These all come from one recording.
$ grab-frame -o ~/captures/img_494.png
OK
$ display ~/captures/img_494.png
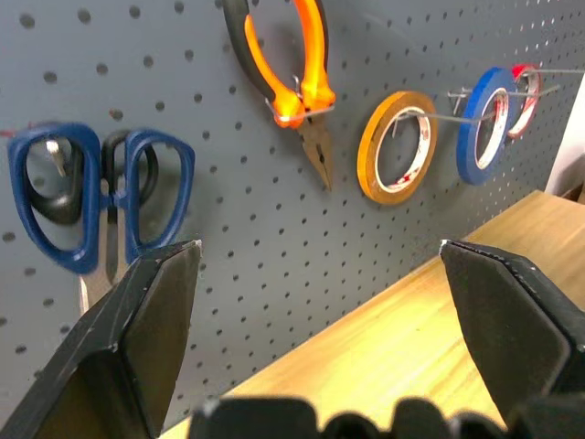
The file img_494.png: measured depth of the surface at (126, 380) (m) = 0.06
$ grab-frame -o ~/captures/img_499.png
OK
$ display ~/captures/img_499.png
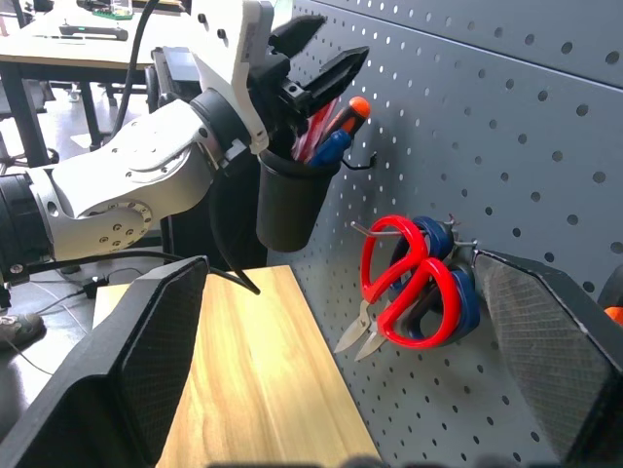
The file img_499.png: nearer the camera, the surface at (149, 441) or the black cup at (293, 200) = surface at (149, 441)
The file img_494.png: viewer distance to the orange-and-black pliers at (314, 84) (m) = 0.23
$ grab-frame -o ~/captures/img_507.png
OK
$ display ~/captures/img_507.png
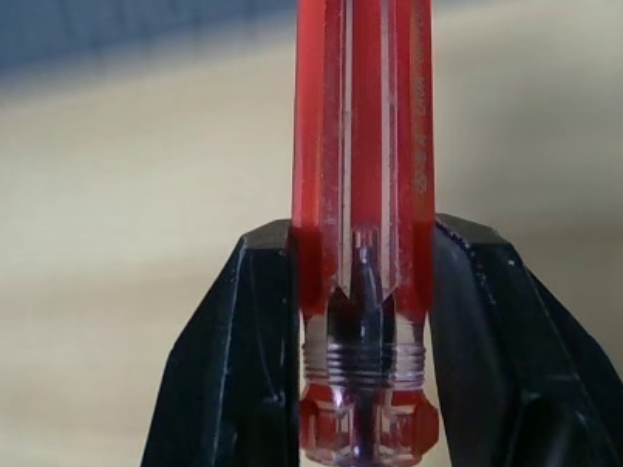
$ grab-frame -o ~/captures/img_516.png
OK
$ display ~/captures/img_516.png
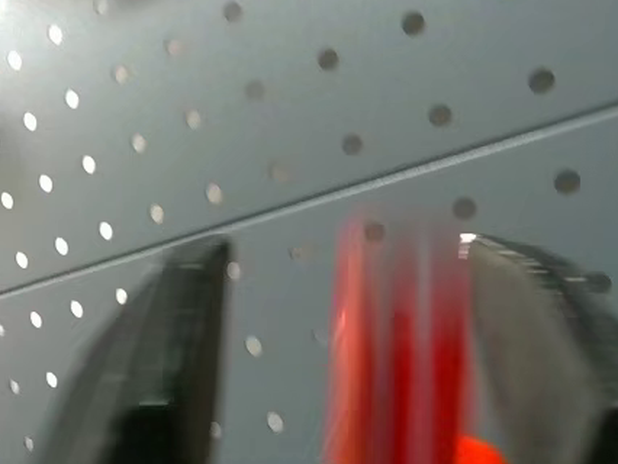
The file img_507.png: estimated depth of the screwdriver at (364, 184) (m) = 0.10
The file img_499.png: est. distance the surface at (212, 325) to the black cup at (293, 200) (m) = 0.25
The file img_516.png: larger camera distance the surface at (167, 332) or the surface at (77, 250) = surface at (77, 250)
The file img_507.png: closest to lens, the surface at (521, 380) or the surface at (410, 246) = surface at (521, 380)
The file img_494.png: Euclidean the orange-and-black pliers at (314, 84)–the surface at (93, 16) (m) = 0.13
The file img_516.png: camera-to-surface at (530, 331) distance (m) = 0.08
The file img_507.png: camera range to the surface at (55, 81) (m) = 0.29
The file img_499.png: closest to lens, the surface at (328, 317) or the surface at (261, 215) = surface at (261, 215)
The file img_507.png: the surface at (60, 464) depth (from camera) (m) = 0.20
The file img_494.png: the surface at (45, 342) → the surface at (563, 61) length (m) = 0.66
